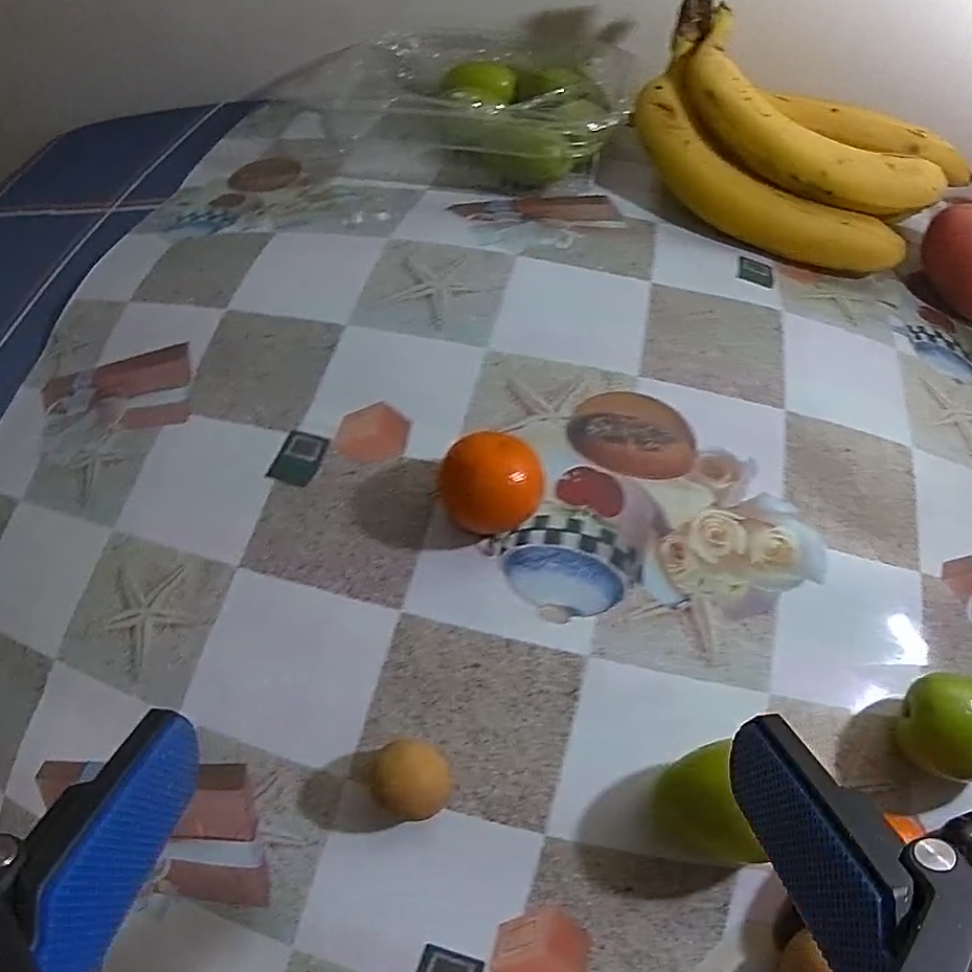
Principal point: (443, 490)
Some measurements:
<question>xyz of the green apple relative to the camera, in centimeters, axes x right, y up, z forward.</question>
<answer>(15.9, -6.4, 15.4)</answer>
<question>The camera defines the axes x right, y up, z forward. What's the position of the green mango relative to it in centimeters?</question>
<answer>(6.9, -7.7, 15.7)</answer>
